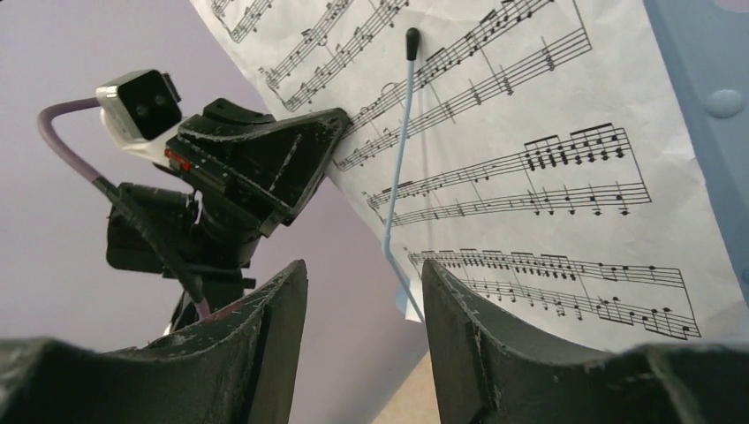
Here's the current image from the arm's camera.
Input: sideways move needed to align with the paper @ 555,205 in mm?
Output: 79 right
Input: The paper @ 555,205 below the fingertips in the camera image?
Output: no
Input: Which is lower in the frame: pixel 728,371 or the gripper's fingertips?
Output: pixel 728,371
